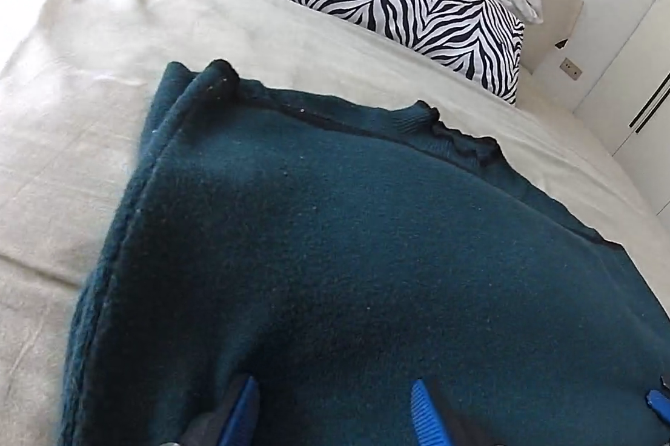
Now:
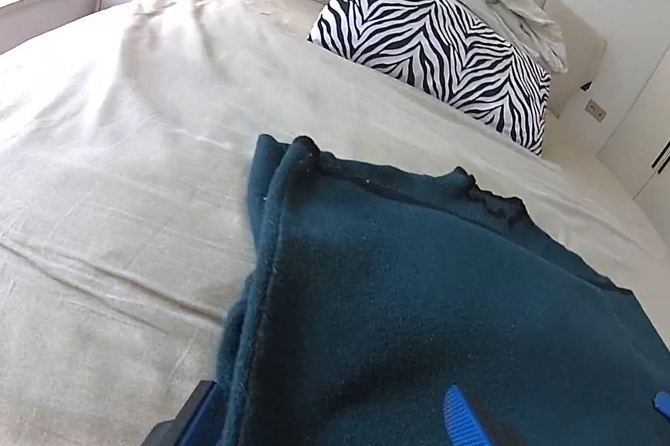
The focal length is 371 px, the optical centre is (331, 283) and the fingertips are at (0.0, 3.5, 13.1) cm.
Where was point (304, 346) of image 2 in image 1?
[180, 319]
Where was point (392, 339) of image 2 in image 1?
[304, 314]
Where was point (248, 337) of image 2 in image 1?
[89, 310]
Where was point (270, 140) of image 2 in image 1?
[180, 68]
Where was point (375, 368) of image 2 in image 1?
[272, 353]
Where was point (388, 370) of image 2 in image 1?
[292, 355]
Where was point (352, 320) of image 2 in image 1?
[249, 284]
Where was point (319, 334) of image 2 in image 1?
[197, 303]
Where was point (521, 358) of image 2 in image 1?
[501, 326]
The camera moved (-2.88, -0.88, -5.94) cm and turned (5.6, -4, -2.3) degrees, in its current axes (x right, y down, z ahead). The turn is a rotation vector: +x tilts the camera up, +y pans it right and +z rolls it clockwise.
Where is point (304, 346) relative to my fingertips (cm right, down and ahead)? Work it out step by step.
Match in image 1: (180, 319)
Lens distortion: small
Corrected for the turn = (180, 319) rotated by (-5.6, 4, 2.3) degrees = (206, 349)
Disparity in x = 206 - 304 = -98 px
Pixels from centre = 206 - 331 = -125 px
Depth = (focal length * move right - pixels from centre * move ahead) / disparity = (371 * (-2.88) - (-125) * (-5.94)) / (-98) = (-1068.48 - 742.5) / (-98) = -1810.98 / (-98) = 18.5 cm
Right of the camera = (x - centre x) * depth / focal length = (304 - 331) * 18.5 / 371 = -1.3 cm
Down from the camera = (y - centre y) * depth / focal length = (346 - 283) * 18.5 / 371 = 3.1 cm
From the fingertips = (right, down, depth) - fingertips = (-1.3, 3.1, 18.5) - (0.0, 3.5, 13.1) = (-1.3, -0.4, 5.4) cm
If I closed now, would that point be between the fingertips? no
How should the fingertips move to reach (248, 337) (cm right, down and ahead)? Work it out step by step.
Match in image 1: (89, 310)
Lens distortion: too large to triangulate
Depth by eye ~ 16.3 cm
Right of the camera = (x - centre x) * depth / focal length = (248 - 331) * 16.3 / 371 = -3.6 cm
Down from the camera = (y - centre y) * depth / focal length = (337 - 283) * 16.3 / 371 = 2.4 cm
From the fingertips = (right, down, depth) - fingertips = (-3.6, 2.4, 16.3) - (0.0, 3.5, 13.1) = (-3.6, -1.1, 3.2) cm
If I closed now, would that point be between the fingertips? no
